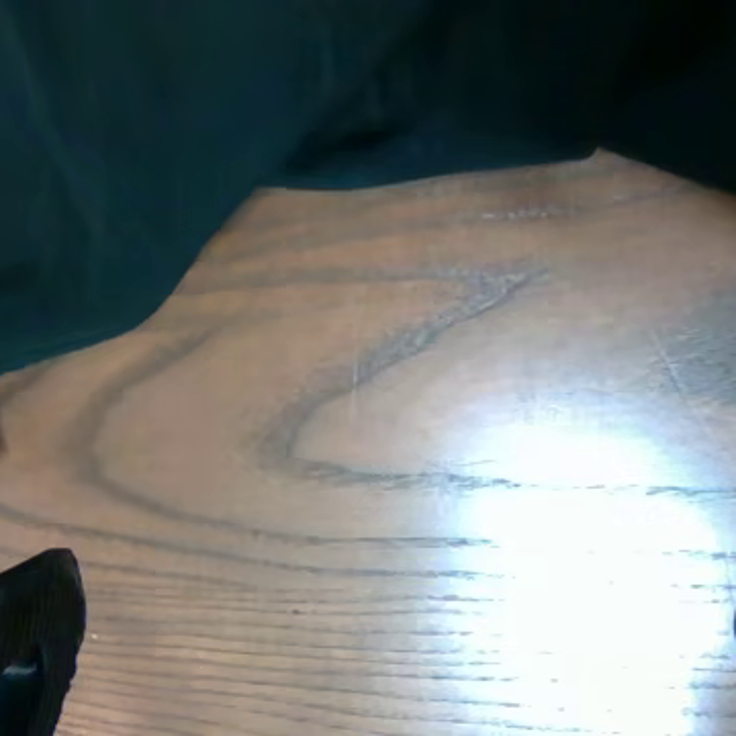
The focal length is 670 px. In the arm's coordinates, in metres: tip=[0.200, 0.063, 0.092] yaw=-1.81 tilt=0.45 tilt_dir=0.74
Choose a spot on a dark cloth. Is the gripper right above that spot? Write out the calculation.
Dark cloth: pixel (19, 144)
Where the gripper would land: (549, 423)
Offset right in the picture ~ -0.199 m
Offset up in the picture ~ 0.087 m
Picture right, in the arm's axes = (cos(yaw), sin(yaw)) = (cos(-1.81), sin(-1.81)) = (-0.237, -0.972)
Picture up, in the arm's axes = (-sin(yaw), cos(yaw)) = (0.972, -0.237)
Move = offset right * picture right + offset up * picture up = -0.199 * (-0.237, -0.972) + 0.087 * (0.972, -0.237) = (0.132, 0.173) m
Goal = tip + move = (0.200, 0.063) + (0.132, 0.173) = (0.332, 0.236) m
Length of the move = sqrt(0.132**2 + 0.173**2) = 0.218 m
Lined up (within 0.02 m)? 0.218 >= 0.02, so no
